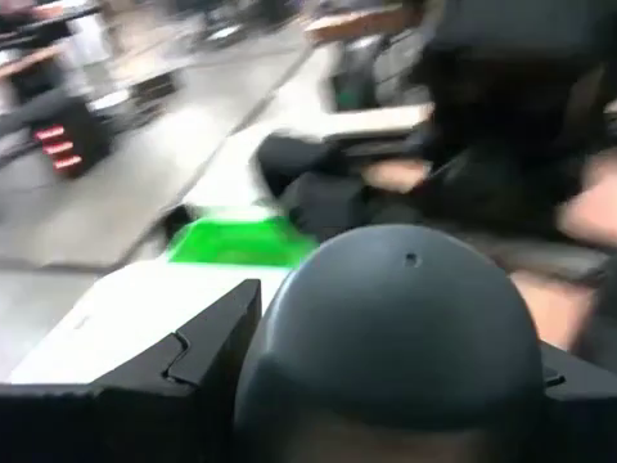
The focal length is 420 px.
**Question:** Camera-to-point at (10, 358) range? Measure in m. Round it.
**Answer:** 1.73 m

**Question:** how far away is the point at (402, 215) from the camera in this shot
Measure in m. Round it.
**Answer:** 0.17 m

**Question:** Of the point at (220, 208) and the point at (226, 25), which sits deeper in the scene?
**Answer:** The point at (226, 25)

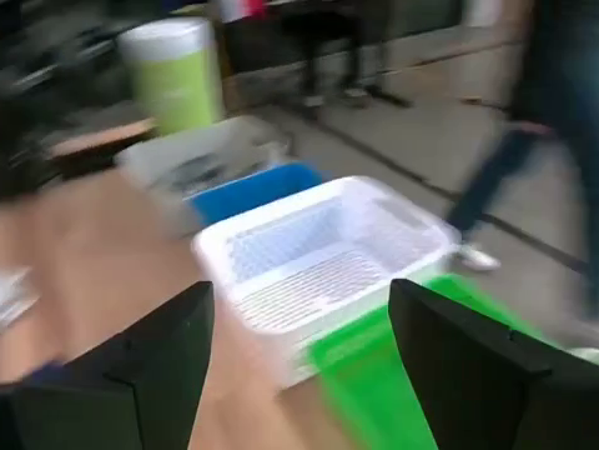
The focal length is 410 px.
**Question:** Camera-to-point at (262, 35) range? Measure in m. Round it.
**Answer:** 3.24 m

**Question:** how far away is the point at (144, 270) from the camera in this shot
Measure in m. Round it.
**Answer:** 0.46 m

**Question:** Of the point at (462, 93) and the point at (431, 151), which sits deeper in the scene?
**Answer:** The point at (462, 93)

